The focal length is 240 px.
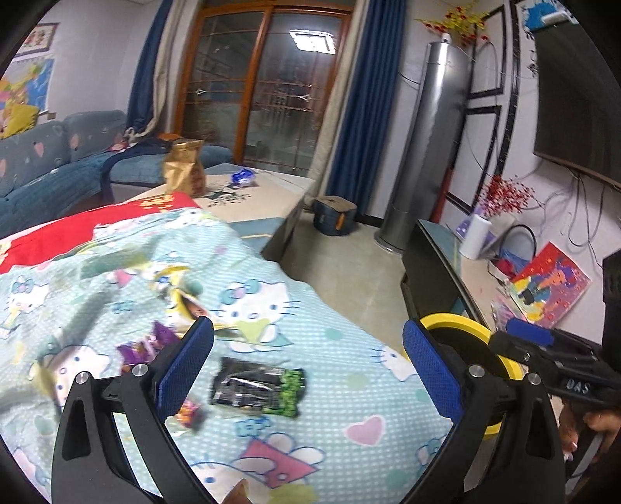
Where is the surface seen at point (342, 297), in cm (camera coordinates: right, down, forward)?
(17.7, 22.7, 123.3)

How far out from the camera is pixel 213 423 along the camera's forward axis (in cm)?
14.0

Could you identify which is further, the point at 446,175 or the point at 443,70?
the point at 446,175

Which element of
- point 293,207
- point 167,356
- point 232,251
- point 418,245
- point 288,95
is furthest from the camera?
point 288,95

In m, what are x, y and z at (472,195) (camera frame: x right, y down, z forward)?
(1.109, -0.404, 1.302)

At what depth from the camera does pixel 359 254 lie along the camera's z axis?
5.552ft

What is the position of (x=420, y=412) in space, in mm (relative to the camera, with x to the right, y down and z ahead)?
(109, 154, 175)

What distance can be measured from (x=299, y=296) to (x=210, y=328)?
0.661 ft

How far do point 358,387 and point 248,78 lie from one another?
2554mm

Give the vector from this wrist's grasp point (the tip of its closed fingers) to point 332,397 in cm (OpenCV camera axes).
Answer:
(2.2, 9.3, 5.5)

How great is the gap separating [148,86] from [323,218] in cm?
227.9

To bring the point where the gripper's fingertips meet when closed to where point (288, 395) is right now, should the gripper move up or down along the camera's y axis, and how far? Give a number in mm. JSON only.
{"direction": "down", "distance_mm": 79}

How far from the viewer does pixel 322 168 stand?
192.5 centimetres

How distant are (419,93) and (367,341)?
1902 mm

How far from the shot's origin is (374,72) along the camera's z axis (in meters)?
1.46

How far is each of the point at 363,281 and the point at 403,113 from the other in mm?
1504

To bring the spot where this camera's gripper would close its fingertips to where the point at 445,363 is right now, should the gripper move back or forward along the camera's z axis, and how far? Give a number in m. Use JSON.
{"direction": "back", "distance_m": 0.059}

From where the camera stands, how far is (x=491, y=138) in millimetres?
1056

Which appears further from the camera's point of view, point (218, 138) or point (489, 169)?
point (218, 138)

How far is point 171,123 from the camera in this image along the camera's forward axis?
2019 millimetres

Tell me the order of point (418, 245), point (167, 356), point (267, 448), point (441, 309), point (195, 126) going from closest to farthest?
point (167, 356), point (267, 448), point (441, 309), point (418, 245), point (195, 126)

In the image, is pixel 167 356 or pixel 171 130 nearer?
pixel 167 356

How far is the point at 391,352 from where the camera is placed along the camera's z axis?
25.1cm

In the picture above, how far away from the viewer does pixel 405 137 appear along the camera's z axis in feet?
5.88

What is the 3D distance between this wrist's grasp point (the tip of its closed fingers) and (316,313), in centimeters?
15.2

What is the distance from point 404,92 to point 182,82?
227.5 centimetres

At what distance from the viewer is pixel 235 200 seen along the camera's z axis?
0.98m
